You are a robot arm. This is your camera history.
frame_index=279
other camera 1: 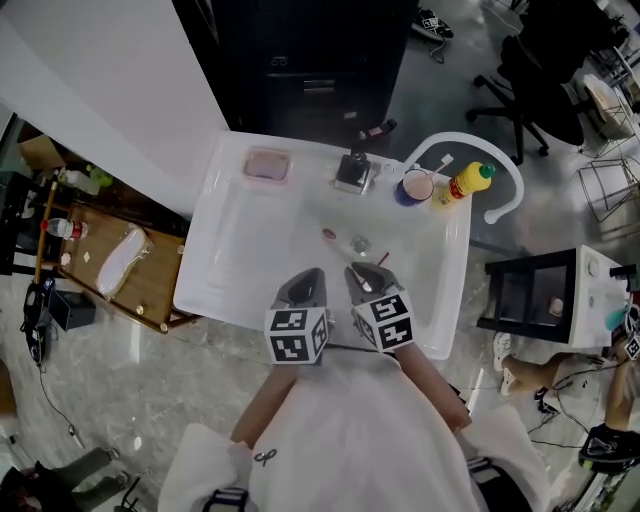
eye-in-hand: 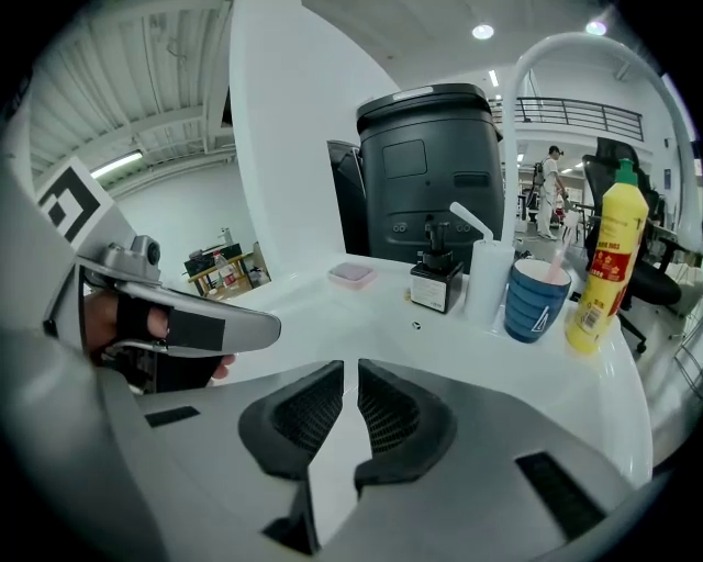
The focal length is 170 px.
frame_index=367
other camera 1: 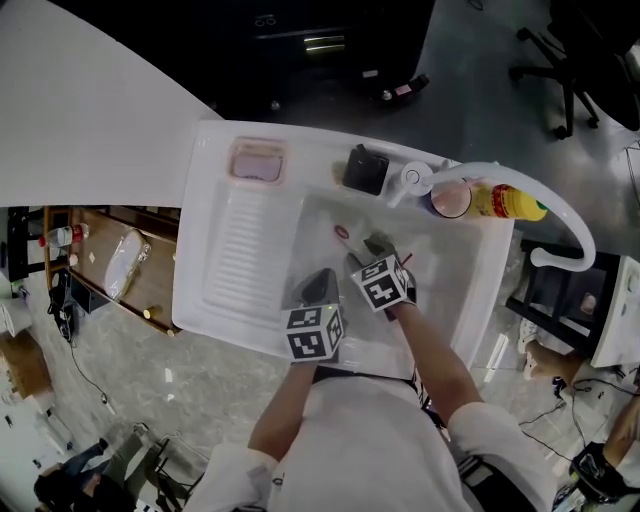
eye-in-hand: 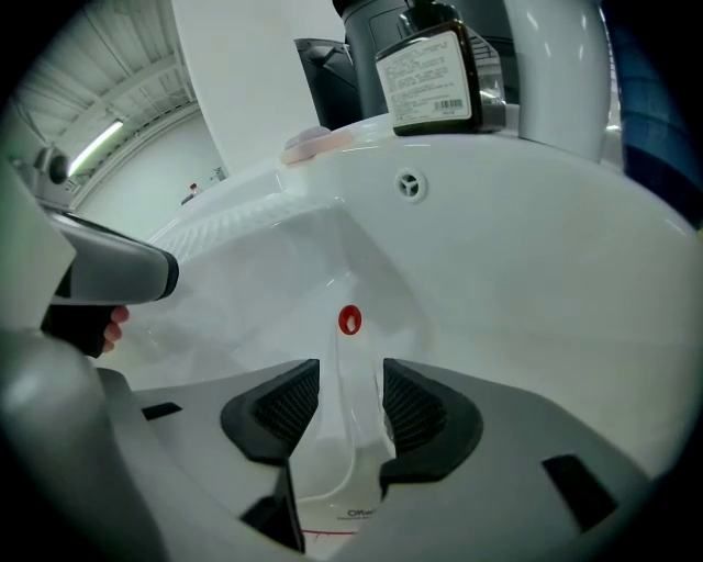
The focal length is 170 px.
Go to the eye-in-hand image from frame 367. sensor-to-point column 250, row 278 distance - 5.9in.
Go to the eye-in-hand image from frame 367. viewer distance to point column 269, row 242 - 6.1in.
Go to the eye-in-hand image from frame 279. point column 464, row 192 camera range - 17.6in.
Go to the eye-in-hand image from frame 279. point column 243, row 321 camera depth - 3.6in.
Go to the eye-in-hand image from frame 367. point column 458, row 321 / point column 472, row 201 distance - 3.4in.
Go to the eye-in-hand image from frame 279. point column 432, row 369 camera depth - 10.2in.
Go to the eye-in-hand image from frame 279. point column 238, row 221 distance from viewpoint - 123.4in.
